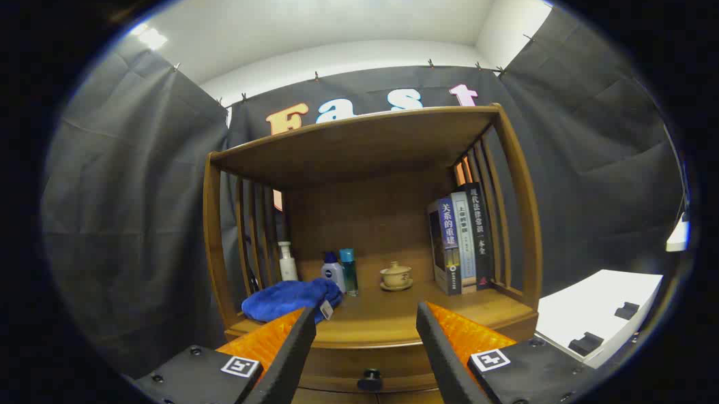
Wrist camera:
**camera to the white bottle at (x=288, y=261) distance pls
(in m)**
0.578 m.

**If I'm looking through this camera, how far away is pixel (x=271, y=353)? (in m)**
0.078 m.

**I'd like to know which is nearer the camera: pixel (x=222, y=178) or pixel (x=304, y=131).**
Pixel (x=304, y=131).

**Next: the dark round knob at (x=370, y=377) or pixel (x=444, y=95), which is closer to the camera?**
The dark round knob at (x=370, y=377).

